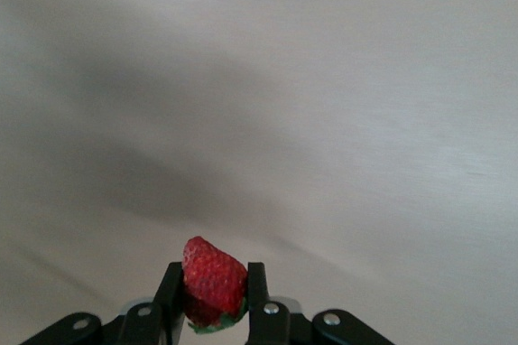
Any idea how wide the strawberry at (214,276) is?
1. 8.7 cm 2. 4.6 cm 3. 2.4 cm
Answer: 3
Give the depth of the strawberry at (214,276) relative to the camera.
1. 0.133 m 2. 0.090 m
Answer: 1
